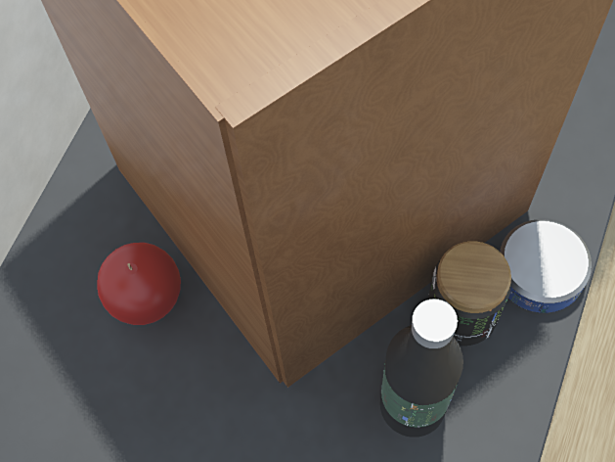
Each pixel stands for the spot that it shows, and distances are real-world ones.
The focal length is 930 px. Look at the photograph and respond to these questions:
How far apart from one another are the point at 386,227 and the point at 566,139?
0.350 meters

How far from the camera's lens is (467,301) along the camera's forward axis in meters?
0.781

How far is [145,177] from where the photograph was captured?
32.00 inches

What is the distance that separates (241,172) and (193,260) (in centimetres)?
40.6

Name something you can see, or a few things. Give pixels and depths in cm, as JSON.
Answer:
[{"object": "jar", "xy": [472, 289], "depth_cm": 78.5}, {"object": "bottle", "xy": [421, 371], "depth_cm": 68.7}, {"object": "can", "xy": [546, 265], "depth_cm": 86.2}]

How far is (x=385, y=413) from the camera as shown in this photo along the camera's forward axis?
82.0cm

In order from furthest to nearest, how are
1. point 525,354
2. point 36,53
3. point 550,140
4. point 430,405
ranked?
point 36,53 → point 525,354 → point 550,140 → point 430,405

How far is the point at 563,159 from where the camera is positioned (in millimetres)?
948

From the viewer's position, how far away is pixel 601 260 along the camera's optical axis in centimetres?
179.0

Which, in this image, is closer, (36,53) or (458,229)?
(458,229)

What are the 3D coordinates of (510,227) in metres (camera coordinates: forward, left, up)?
(0.918, -0.201, 0.003)

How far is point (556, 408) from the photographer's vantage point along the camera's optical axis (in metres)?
1.673

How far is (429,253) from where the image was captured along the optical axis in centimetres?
81.7

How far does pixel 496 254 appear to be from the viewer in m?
0.798

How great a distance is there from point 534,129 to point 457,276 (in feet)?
0.462

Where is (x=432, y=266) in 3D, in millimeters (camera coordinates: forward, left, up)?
(858, -116, -33)

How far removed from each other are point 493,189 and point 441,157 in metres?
0.156

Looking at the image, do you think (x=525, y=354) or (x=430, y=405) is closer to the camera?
(x=430, y=405)
